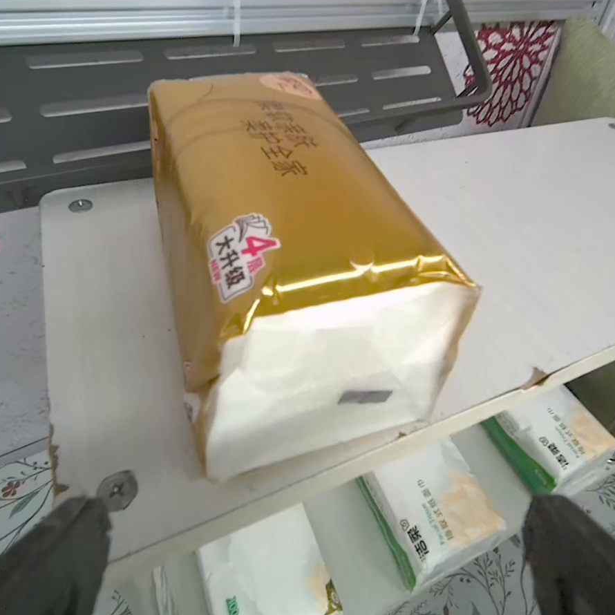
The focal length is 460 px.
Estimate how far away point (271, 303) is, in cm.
12.2
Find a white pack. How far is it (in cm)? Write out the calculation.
Pixel: (431, 505)
Endpoints: (384, 534), (482, 487)
Size in pixels = √((482 − 384)² + (534 − 487)²) = 109 px
True size ≈ 9.0 cm
Depth = focal length × true size ÷ size in pixels = 460 × 9.0 ÷ 109 = 38.0 cm
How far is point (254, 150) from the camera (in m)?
0.176
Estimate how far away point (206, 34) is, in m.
0.334
